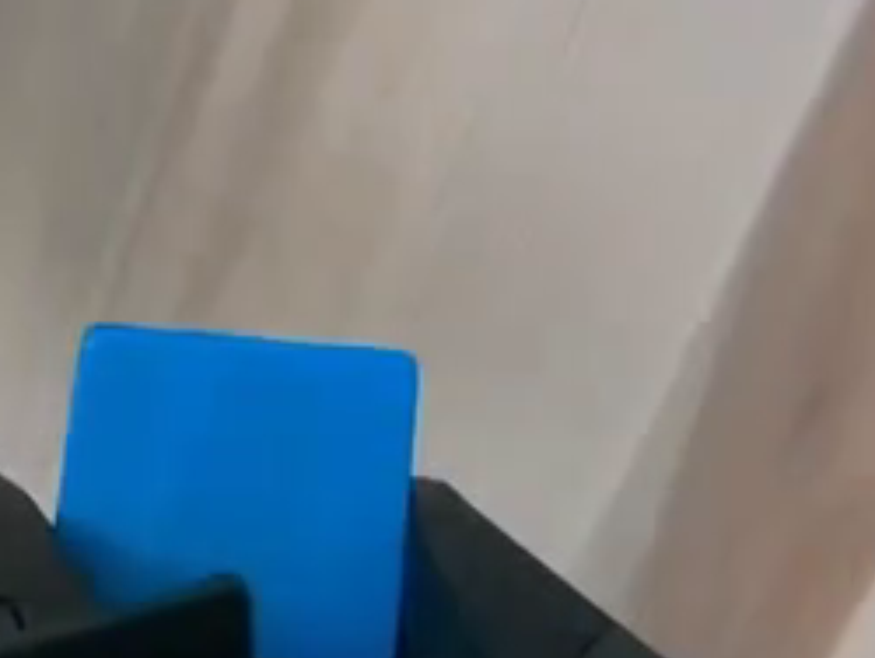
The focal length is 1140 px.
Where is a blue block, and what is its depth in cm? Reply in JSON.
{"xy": [236, 463], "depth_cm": 9.2}
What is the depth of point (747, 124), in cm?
14.6
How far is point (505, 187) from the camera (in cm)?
14.6
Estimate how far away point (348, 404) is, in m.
0.093
